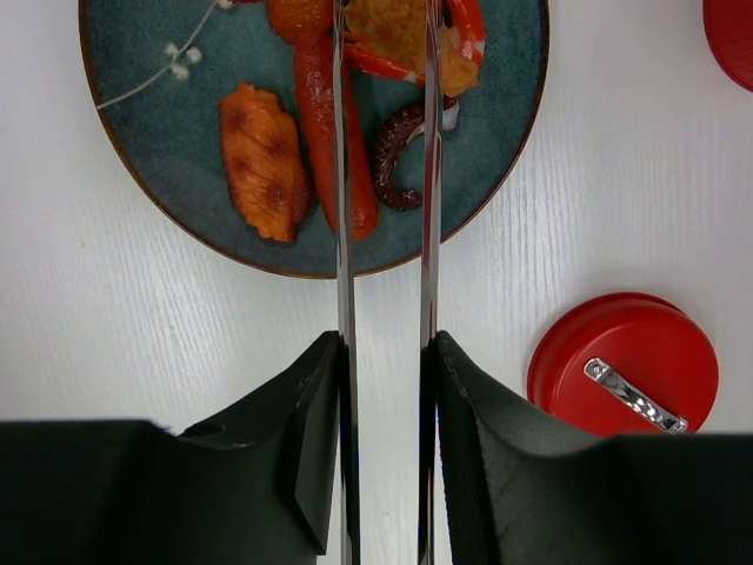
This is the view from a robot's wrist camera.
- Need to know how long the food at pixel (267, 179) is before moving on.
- About 0.078 meters
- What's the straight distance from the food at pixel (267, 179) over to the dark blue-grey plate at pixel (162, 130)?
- About 0.059 meters
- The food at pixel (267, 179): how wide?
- About 0.036 meters
